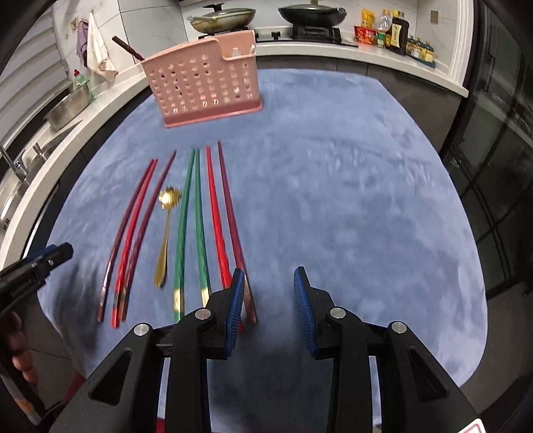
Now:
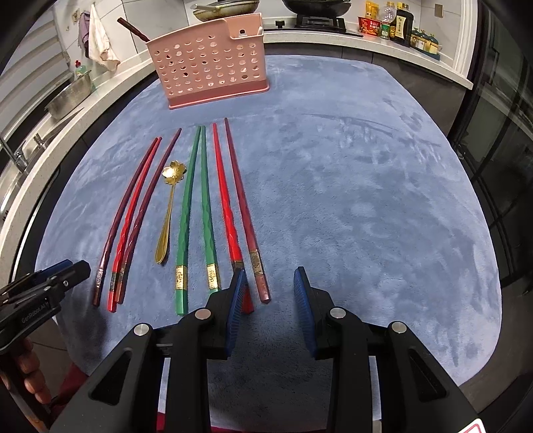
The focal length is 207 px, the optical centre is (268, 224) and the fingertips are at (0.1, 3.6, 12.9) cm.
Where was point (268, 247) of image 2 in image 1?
[257, 274]
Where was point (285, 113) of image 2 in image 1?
[276, 135]
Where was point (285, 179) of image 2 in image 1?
[274, 206]
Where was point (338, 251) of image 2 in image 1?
[321, 277]
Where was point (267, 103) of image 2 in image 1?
[260, 124]
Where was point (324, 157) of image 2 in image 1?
[312, 183]
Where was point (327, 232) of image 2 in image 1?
[311, 259]
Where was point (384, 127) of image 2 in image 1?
[374, 147]
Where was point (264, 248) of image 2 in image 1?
[252, 276]
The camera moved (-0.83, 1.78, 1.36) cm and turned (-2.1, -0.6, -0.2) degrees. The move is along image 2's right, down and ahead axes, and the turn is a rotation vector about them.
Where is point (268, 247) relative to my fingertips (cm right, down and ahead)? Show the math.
Same point in image 1: (257, 274)
Lens distortion: small
Without the rotation = (257, 274) rotated by (2.1, 0.6, 0.2) degrees = (259, 266)
Disparity in y = 266 - 247 = 19 px
Pixels from centre = 266 - 224 = 42 px
Depth = (focal length * move down - pixels from centre * move ahead) / disparity = (207 * 1.78 - 42 * 1.36) / 19 = (368.46 - 57.12) / 19 = 311.34 / 19 = 16.4 cm
Right of the camera = (x - centre x) * depth / focal length = (268 - 268) * 16.4 / 207 = 0.0 cm
Down from the camera = (y - centre y) * depth / focal length = (247 - 224) * 16.4 / 207 = 1.8 cm
From the fingertips = (right, down, depth) - fingertips = (0.0, 1.8, 16.4) - (0.1, 3.6, 12.9) = (-0.1, -1.8, 3.5) cm
Would closing now pinch that exact spot? no
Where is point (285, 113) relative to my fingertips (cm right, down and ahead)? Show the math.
Same point in image 1: (276, 135)
Lens distortion: too large to triangulate
Depth ~ 25.5 cm
Right of the camera ~ 2.4 cm
Down from the camera ~ -15.2 cm
From the fingertips = (right, down, depth) - fingertips = (2.4, -15.2, 25.5) - (0.1, 3.6, 12.9) = (2.3, -18.8, 12.6) cm
Would closing now pinch that exact spot? no
